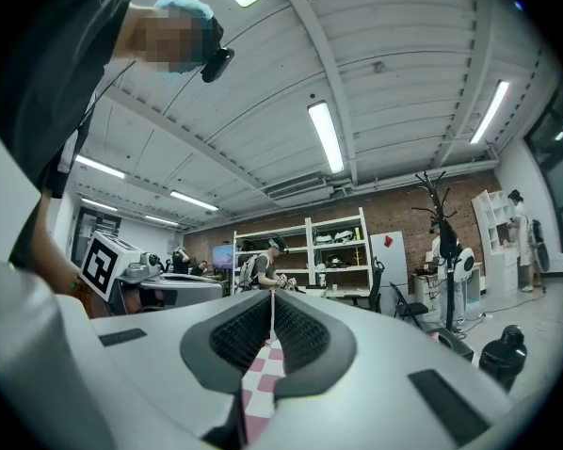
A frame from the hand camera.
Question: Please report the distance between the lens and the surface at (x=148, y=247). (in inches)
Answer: 151.2 inches

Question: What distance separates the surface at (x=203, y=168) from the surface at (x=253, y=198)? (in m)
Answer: 1.404 metres

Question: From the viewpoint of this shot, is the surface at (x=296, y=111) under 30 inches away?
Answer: Nope

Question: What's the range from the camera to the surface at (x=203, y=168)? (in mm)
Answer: 2150 millimetres

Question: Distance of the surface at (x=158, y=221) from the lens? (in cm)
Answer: 394.8 centimetres

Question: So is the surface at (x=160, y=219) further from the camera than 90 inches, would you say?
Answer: Yep

